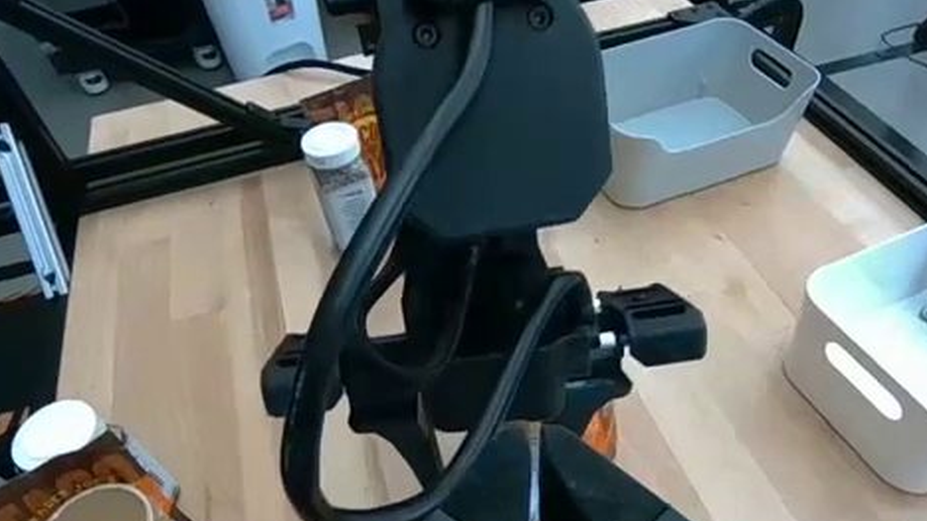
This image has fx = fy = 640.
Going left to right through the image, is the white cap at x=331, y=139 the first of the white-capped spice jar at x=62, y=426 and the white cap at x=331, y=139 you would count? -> No.
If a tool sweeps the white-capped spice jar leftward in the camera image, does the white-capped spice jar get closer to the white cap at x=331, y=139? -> No.
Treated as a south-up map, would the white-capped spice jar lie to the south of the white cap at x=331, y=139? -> No.
